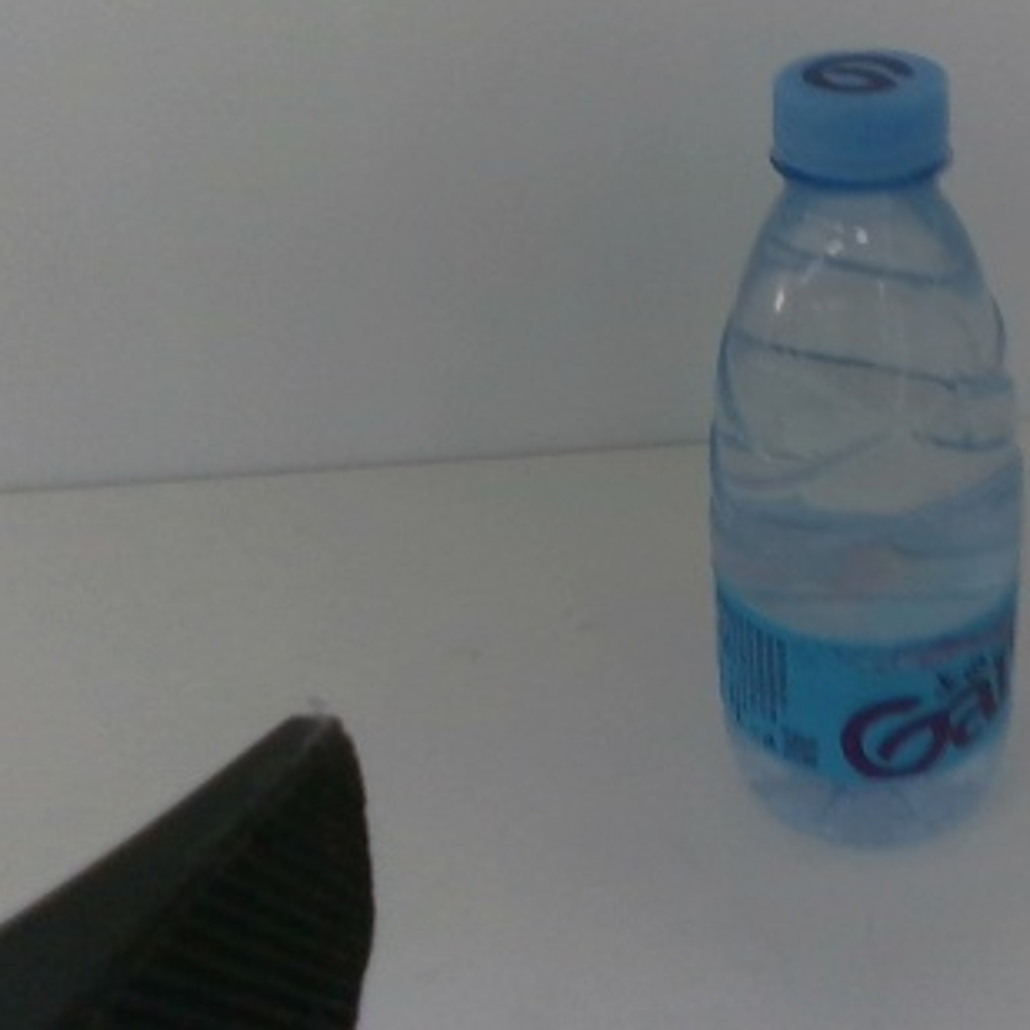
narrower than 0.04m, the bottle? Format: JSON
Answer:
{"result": false}
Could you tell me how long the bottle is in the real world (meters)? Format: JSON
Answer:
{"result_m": 0.164}
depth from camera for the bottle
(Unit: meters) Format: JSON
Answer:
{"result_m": 0.288}
